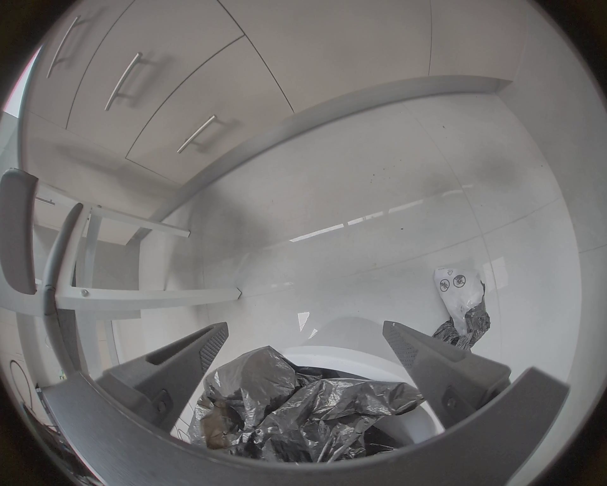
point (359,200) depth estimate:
37 cm
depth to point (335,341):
33 cm
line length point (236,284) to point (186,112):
47 cm
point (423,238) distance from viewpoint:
30 cm
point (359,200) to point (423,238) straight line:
17 cm
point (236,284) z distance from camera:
46 cm
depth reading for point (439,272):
27 cm
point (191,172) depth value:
45 cm
